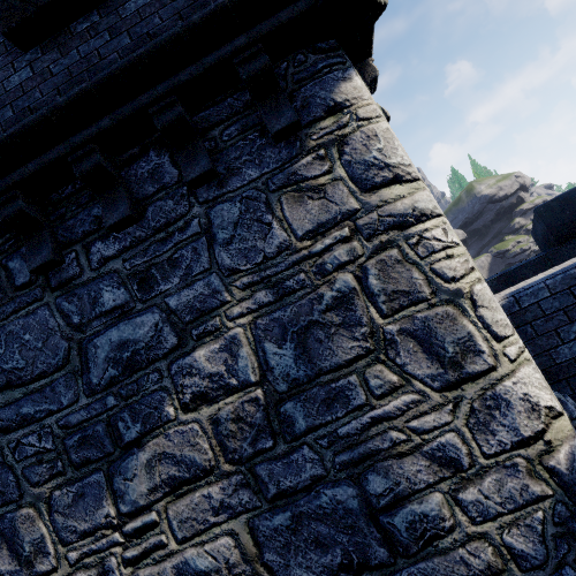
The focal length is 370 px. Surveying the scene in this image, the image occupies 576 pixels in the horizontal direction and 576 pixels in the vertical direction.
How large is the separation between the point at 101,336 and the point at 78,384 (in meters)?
0.55

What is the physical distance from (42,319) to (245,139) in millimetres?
3006

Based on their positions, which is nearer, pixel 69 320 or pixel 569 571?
pixel 569 571

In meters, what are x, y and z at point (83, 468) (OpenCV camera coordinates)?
(-2.10, 1.84, 3.90)

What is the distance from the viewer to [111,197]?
3.95m

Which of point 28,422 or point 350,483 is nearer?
point 350,483

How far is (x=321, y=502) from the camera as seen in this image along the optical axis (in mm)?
3466

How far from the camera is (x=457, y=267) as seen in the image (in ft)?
11.3

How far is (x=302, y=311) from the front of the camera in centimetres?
362

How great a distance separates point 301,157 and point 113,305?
2550 mm

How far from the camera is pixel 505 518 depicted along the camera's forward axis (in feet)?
10.5

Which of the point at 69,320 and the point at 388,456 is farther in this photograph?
the point at 69,320

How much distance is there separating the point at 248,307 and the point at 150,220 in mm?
1464

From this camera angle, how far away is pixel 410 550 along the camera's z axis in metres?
3.31

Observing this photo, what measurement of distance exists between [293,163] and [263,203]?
0.52 meters

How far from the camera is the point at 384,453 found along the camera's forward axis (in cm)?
340

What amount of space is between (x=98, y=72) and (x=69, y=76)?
1.10ft

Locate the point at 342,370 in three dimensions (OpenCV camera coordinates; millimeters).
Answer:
(515, 764, 3516)

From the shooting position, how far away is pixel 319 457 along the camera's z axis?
11.5ft

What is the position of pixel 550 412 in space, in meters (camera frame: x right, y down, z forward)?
(2.27, 1.07, 3.26)

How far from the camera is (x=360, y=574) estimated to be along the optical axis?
337cm
